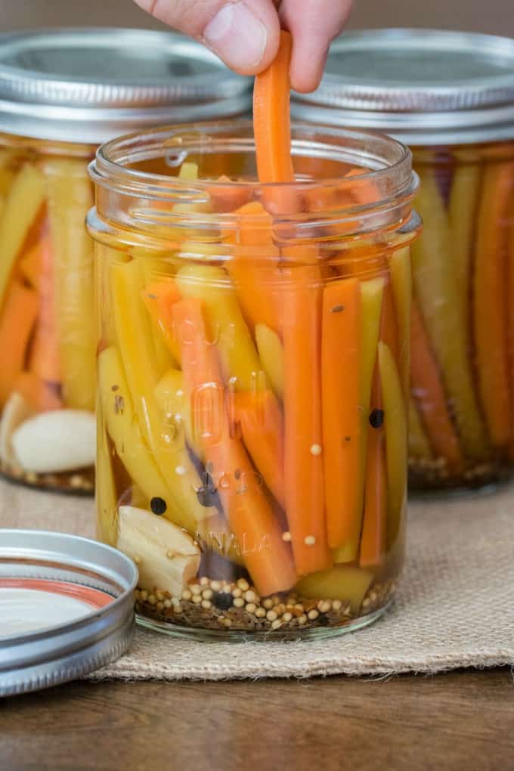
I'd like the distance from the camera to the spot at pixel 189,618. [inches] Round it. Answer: 21 in
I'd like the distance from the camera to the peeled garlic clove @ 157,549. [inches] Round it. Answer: 21 in
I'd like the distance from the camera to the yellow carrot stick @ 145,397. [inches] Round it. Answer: 21 in
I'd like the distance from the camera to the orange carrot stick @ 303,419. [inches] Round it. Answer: 20 in
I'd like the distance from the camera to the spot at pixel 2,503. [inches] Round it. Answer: 25 in
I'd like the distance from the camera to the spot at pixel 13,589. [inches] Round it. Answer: 21 in
